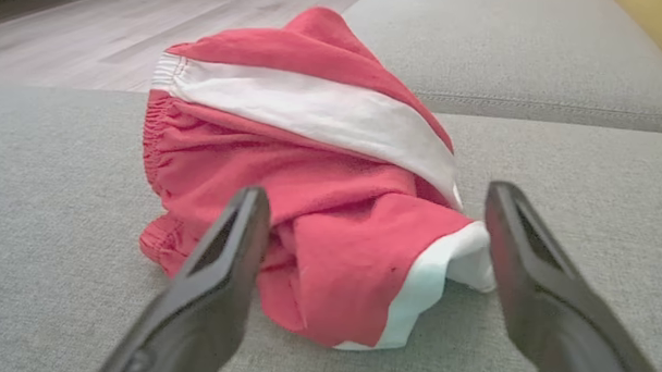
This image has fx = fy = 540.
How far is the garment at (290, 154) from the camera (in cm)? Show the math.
True size: about 15.0 cm
Edge pixels: (258, 28), (341, 347)
Size in the image = sqrt((341 - 258)^2 + (347 - 28)^2) = 330 px
Depth = focal length * true size / size in the image = 540 * 15.0 / 330 = 24.5 cm
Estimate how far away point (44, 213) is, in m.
0.315
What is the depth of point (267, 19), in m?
2.374
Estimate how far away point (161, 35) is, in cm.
214.1
